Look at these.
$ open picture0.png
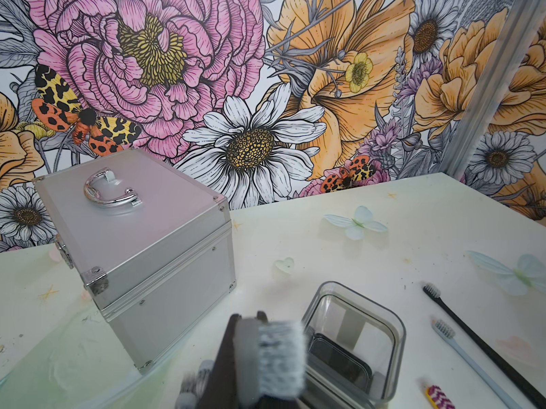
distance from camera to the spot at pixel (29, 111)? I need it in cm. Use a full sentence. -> The depth of the spot at pixel (29, 111) is 31.4 cm.
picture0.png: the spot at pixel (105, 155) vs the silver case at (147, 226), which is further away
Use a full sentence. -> Of the spot at pixel (105, 155) and the silver case at (147, 226), the one with the larger depth is the spot at pixel (105, 155).
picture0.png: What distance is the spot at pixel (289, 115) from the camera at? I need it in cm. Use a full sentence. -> The distance between the lens and the spot at pixel (289, 115) is 46.7 cm.
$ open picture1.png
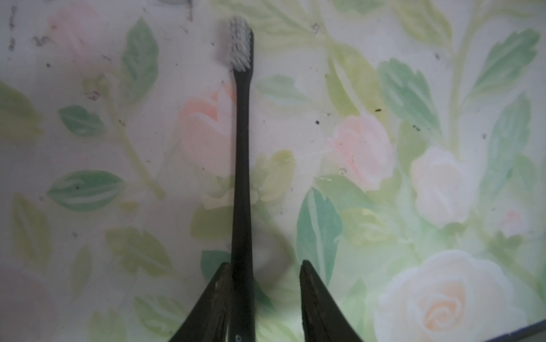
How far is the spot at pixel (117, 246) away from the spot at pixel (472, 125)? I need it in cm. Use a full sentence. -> The spot at pixel (472, 125) lies at a distance from the spot at pixel (117, 246) of about 20.1 cm.
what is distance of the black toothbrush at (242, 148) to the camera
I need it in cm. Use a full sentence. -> The estimated depth of the black toothbrush at (242, 148) from the camera is 9.9 cm.
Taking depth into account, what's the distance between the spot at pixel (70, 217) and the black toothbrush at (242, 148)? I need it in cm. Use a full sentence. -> In the real scene, the spot at pixel (70, 217) and the black toothbrush at (242, 148) are separated by 9.4 cm, point to point.
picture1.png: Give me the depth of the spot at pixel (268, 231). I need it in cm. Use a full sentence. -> The spot at pixel (268, 231) appears at a camera distance of 10.4 cm.
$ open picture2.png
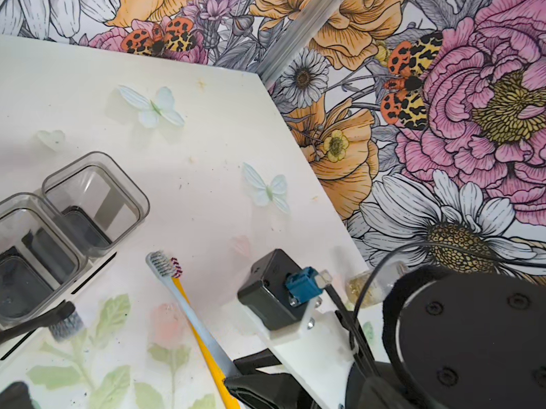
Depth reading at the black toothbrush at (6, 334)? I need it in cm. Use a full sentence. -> From where the picture was taken, the black toothbrush at (6, 334) is about 18.5 cm away.
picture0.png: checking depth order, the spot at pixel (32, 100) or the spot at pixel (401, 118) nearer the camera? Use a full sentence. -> Of the spot at pixel (32, 100) and the spot at pixel (401, 118), the one in front from the camera's view is the spot at pixel (32, 100).
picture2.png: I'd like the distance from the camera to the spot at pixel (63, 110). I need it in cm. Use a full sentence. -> The spot at pixel (63, 110) lies at roughly 42.2 cm from the camera.
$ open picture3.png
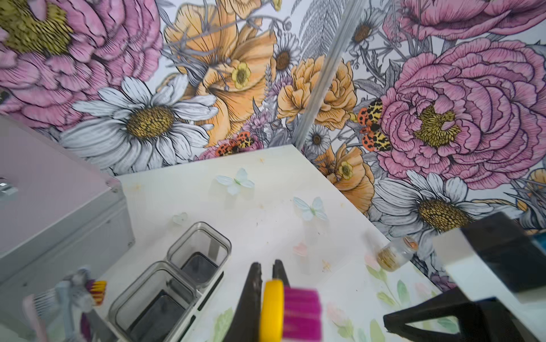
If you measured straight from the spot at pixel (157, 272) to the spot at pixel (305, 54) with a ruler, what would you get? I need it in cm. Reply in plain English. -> Straight-line distance, the spot at pixel (157, 272) to the spot at pixel (305, 54): 65.2 cm.
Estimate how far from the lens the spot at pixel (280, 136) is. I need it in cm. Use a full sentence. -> The depth at the spot at pixel (280, 136) is 80.1 cm.
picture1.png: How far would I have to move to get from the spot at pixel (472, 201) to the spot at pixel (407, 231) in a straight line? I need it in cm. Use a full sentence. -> The straight-line distance between the spot at pixel (472, 201) and the spot at pixel (407, 231) is 4.0 cm.
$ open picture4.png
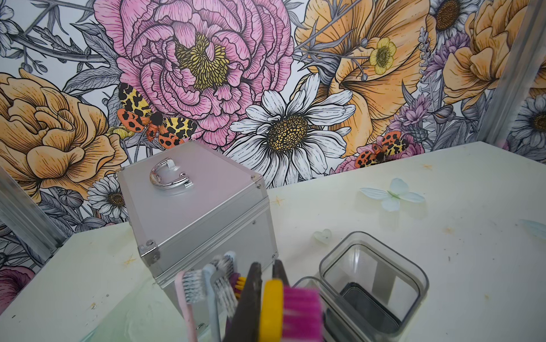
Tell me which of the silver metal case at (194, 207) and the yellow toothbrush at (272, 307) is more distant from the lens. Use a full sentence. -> Depth comparison of the silver metal case at (194, 207) and the yellow toothbrush at (272, 307): the farther is the silver metal case.
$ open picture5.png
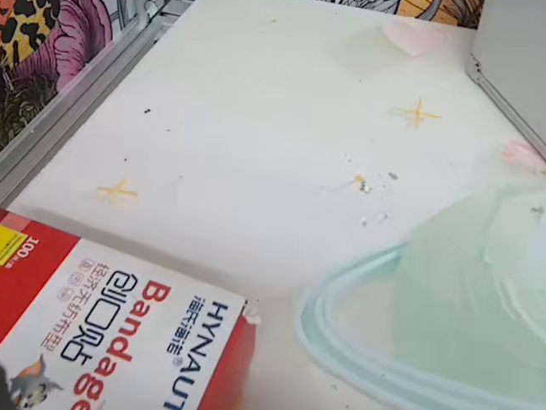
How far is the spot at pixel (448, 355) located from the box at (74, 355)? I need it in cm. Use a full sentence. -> The direct distance between the spot at pixel (448, 355) and the box at (74, 355) works out to 15.4 cm.
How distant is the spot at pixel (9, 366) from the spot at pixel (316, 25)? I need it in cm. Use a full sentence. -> The spot at pixel (316, 25) and the spot at pixel (9, 366) are 32.6 cm apart.
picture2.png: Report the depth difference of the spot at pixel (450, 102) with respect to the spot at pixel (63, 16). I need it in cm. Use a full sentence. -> The extra depth of the spot at pixel (450, 102) over the spot at pixel (63, 16) is 20.9 cm.
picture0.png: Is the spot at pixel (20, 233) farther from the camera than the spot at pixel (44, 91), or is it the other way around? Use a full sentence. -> Between the spot at pixel (20, 233) and the spot at pixel (44, 91), the greater distance from the camera belongs to the spot at pixel (20, 233).
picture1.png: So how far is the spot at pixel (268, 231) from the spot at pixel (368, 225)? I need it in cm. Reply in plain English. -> Straight-line distance, the spot at pixel (268, 231) to the spot at pixel (368, 225): 5.6 cm.
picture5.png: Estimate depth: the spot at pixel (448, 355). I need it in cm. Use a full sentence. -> The spot at pixel (448, 355) appears at a camera distance of 26.4 cm.
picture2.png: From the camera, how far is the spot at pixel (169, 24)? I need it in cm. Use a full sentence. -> By my estimate, the spot at pixel (169, 24) is 59.8 cm from the camera.
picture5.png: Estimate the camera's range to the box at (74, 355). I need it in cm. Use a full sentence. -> In camera coordinates, the box at (74, 355) has a depth of 21.1 cm.
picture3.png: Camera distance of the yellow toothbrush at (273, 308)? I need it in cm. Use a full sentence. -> Seen from the camera, the yellow toothbrush at (273, 308) lies at a depth of 6.2 cm.
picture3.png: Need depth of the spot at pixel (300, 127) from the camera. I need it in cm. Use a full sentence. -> From where the picture was taken, the spot at pixel (300, 127) is about 82.8 cm away.
